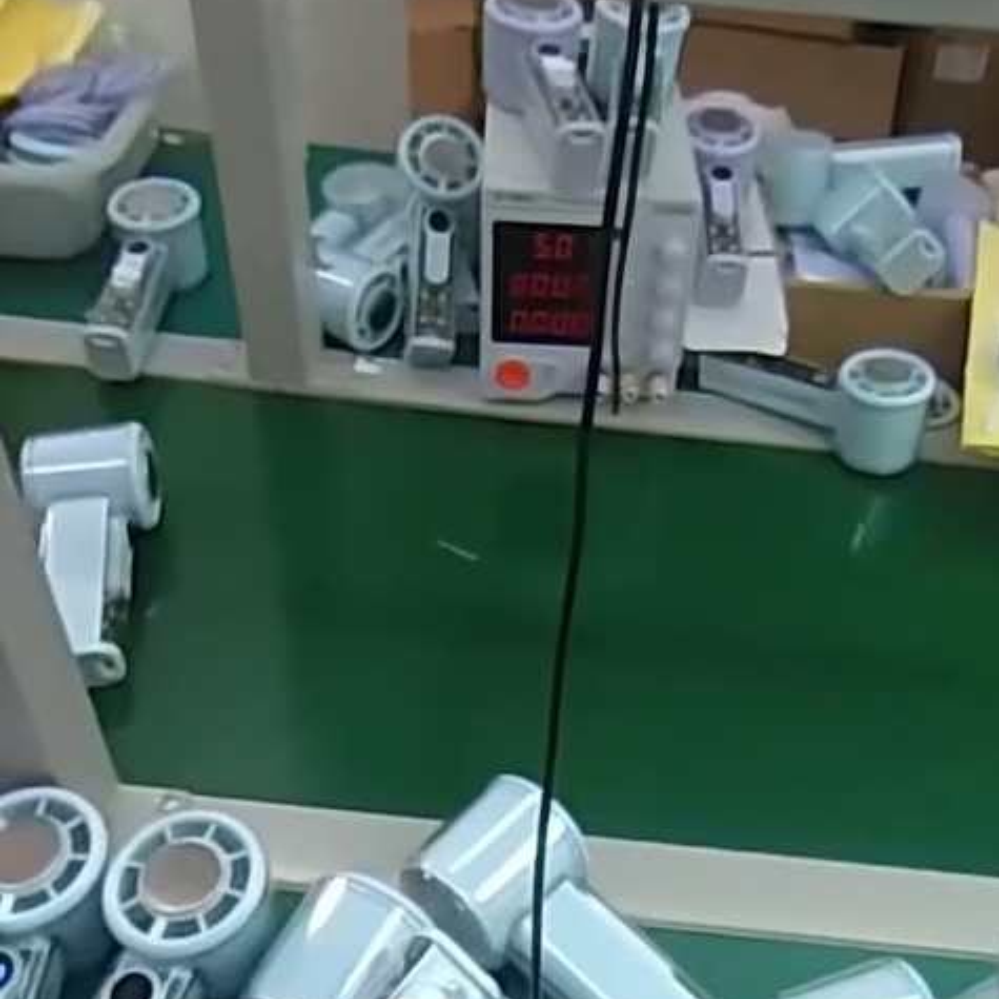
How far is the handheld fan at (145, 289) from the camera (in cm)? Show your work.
Opposite edges: (167, 176), (126, 381)
True size ≈ 13.7 cm
Apparent size = √((167 - 126)² + (381 - 176)²) = 209 px
Focal length ≈ 1200 px
Distance = focal length × true size / apparent size = 1200 × 13.7 / 209 = 78.7 cm
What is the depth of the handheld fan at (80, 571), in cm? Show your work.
Opposite edges: (80, 428), (121, 682)
True size ≈ 13.0 cm
Apparent size = √((121 - 80)² + (682 - 428)²) = 257 px
Distance = focal length × true size / apparent size = 1200 × 13.0 / 257 = 60.7 cm
